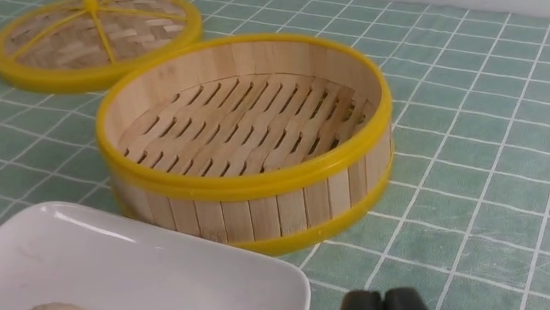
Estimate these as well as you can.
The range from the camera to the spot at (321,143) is 51.8 cm.
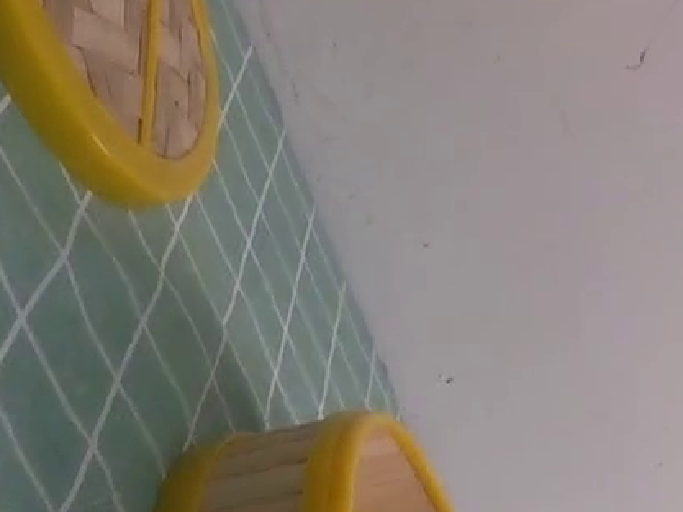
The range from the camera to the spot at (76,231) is 50.2 cm.
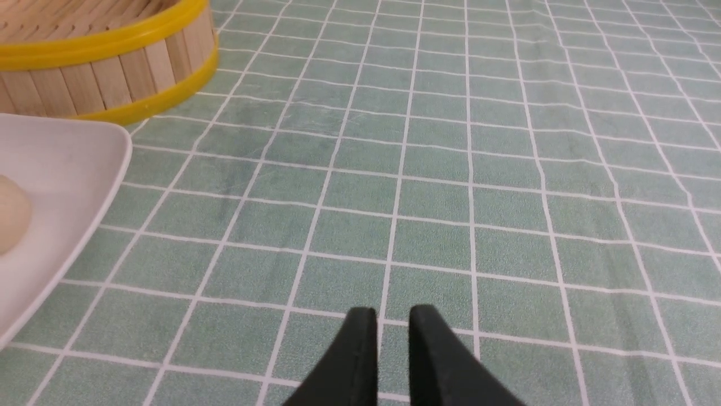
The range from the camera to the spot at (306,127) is 39.2 cm.
